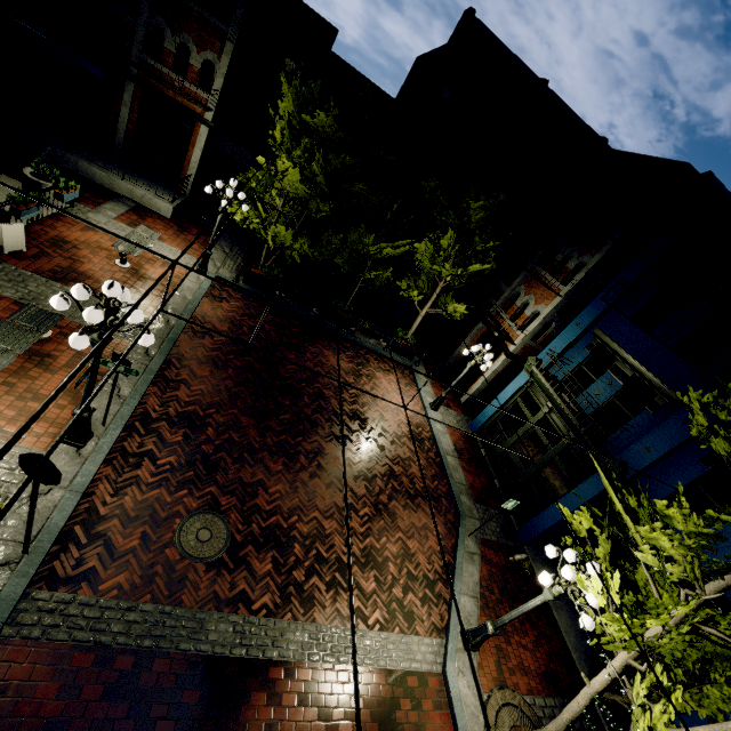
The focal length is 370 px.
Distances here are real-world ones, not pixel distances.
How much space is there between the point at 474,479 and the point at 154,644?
10.7 meters

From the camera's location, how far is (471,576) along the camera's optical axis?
9.88 meters

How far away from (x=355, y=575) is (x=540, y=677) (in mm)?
5177

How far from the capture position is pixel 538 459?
1304 cm

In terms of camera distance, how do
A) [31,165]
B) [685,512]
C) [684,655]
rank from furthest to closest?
[31,165], [684,655], [685,512]

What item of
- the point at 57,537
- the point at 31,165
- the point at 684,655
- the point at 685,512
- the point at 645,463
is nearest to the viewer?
the point at 685,512

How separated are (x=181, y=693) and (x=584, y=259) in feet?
57.4

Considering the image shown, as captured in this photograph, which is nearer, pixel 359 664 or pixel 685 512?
pixel 685 512

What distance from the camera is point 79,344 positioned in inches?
203

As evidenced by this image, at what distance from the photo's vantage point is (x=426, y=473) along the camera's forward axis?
1245 centimetres

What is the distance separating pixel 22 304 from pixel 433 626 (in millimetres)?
12331

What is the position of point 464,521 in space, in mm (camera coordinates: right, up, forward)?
(3079, -4859, 11391)

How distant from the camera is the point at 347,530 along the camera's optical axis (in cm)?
283

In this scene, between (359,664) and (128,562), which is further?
(359,664)

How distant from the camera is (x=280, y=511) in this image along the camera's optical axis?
8.48m

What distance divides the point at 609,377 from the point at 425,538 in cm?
789

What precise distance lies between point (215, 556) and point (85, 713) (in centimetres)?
252

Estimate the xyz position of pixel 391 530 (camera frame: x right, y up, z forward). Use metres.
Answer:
(0.69, -4.42, 9.79)

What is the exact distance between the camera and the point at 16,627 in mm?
5023

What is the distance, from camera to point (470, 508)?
474 inches

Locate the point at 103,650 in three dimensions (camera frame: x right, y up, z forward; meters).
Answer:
(-3.80, -4.13, 5.30)

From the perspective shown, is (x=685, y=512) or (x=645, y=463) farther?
(x=645, y=463)

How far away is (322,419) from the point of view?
11.7 meters
